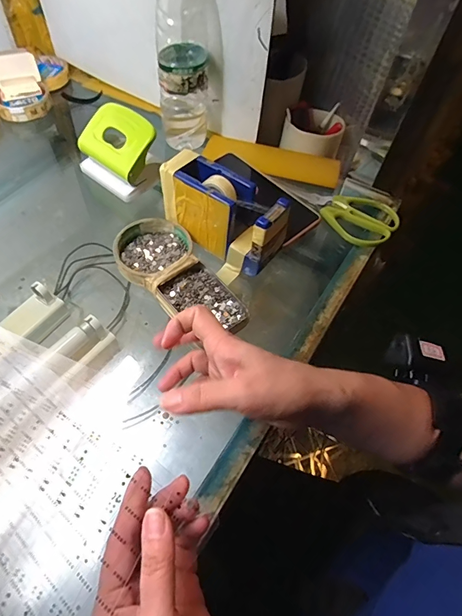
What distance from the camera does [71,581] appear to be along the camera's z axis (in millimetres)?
226

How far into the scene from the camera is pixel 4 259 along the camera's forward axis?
63.2cm

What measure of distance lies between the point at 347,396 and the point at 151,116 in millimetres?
550

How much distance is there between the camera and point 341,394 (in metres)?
0.274

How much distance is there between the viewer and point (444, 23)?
38.1 centimetres

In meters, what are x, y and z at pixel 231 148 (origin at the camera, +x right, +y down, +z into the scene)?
(-0.001, -0.231, 0.555)

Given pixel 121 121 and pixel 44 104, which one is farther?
pixel 44 104

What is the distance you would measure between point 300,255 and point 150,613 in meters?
0.555

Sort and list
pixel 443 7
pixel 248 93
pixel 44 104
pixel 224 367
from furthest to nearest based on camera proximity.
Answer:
pixel 44 104, pixel 248 93, pixel 443 7, pixel 224 367

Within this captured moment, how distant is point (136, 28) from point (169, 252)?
1.140ft

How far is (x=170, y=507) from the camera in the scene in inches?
9.79

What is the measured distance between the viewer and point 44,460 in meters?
0.270

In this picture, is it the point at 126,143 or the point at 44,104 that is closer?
the point at 126,143

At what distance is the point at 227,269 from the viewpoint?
1.401ft

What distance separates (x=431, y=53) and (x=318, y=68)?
0.619ft

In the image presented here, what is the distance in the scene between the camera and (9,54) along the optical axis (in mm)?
557

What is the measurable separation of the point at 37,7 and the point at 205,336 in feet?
2.213

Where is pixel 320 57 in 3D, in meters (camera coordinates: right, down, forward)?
(0.123, -0.350, 0.544)

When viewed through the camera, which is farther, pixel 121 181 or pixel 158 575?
pixel 121 181

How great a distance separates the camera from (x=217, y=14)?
0.450m

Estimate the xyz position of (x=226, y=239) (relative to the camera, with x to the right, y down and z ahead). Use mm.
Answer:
(-6, -72, 403)

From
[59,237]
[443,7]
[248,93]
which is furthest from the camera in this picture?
[59,237]

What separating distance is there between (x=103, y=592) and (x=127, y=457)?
0.243 feet
